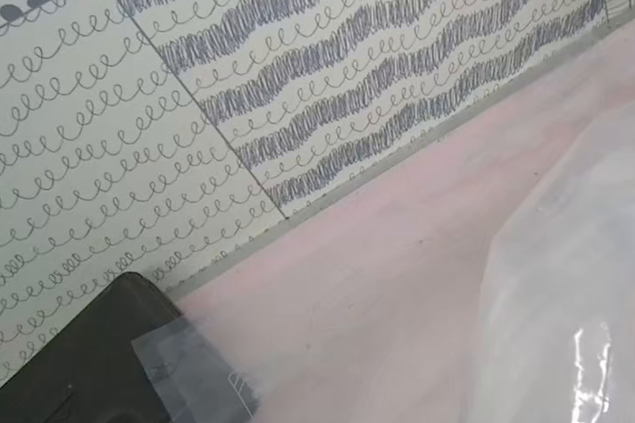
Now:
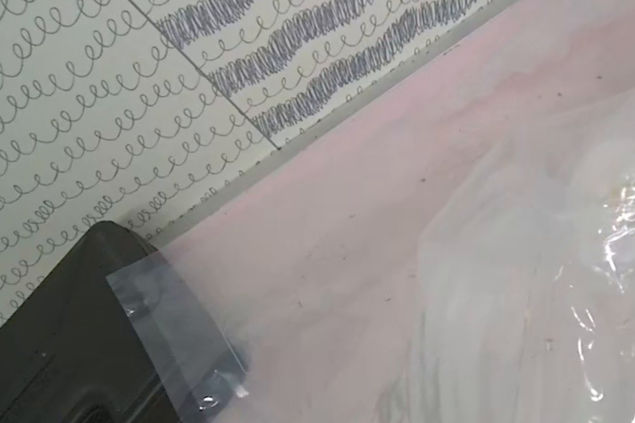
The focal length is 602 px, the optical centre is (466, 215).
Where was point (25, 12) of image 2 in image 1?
[93, 86]
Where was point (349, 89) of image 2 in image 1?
[353, 168]
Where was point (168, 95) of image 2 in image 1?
[199, 164]
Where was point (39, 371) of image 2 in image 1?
[65, 400]
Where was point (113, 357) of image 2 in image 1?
[140, 385]
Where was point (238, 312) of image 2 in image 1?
[249, 356]
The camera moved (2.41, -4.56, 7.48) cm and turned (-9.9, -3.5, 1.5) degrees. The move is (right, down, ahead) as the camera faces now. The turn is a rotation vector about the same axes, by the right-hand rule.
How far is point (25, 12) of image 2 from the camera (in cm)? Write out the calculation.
Same point in image 1: (93, 86)
Lens distortion: small, but non-square pixels can throw off triangulation
Depth by eye ≈ 41.7 cm
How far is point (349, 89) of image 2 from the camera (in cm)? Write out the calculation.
Same point in image 1: (353, 168)
Lens distortion: small, but non-square pixels can throw off triangulation
Depth by eye ≈ 55.9 cm
